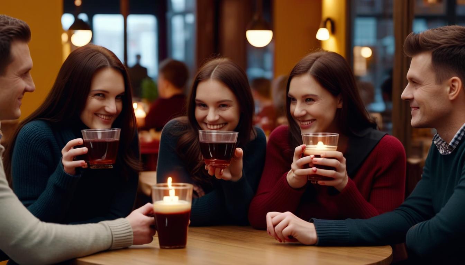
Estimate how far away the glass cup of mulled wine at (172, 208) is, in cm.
169.1
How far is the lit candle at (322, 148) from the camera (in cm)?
188.5
